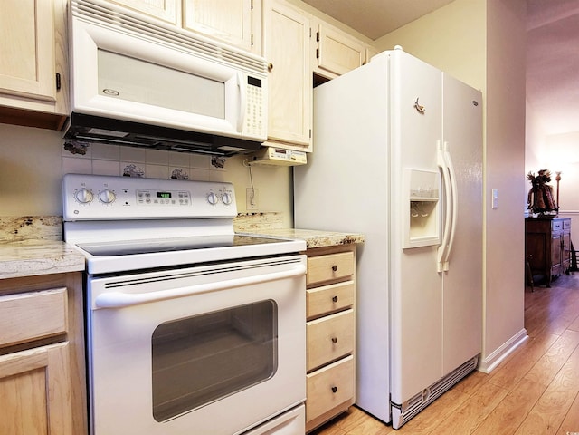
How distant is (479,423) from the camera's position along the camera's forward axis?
4.97 ft

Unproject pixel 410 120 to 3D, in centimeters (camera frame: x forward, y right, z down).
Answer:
(150, 56, -45)

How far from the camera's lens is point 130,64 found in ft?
3.77

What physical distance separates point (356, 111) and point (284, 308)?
103 cm

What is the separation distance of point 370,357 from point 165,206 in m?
1.22

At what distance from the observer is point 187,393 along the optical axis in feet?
3.40

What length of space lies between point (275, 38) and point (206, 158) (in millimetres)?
688

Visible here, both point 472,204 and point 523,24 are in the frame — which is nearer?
point 472,204

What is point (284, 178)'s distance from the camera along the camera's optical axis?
80.8 inches

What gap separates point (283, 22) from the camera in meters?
1.63

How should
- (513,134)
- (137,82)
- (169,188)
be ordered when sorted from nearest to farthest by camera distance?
1. (137,82)
2. (169,188)
3. (513,134)

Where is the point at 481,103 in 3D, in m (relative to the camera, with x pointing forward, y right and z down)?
(1.98, 1.18, -0.69)

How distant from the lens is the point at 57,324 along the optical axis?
83cm

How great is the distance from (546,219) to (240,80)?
4495 millimetres

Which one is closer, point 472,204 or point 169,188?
point 169,188

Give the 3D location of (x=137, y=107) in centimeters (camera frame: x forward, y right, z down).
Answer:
(114, -54, -39)

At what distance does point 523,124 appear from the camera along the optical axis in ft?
7.98

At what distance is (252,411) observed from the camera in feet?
3.78

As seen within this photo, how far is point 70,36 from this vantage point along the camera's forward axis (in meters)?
1.05

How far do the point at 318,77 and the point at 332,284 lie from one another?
1197mm

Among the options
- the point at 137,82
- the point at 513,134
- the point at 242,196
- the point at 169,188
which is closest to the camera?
the point at 137,82

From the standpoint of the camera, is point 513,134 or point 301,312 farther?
point 513,134

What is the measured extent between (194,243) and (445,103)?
1452 millimetres
